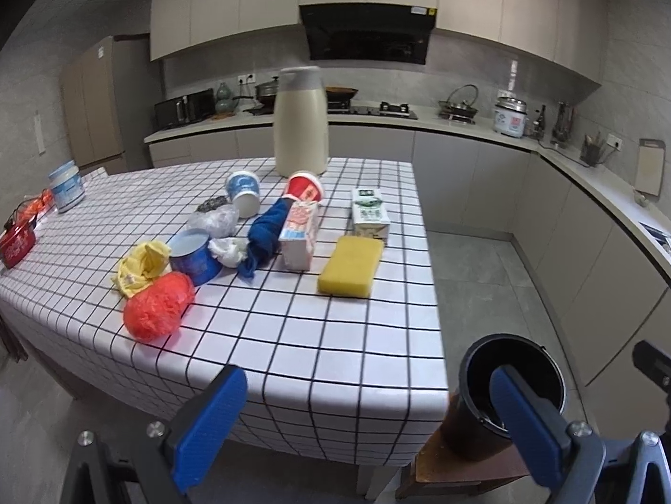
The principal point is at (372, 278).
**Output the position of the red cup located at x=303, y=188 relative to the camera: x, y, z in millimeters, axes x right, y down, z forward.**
(-103, -165, 466)

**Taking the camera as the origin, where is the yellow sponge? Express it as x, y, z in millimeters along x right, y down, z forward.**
(-19, -16, 350)

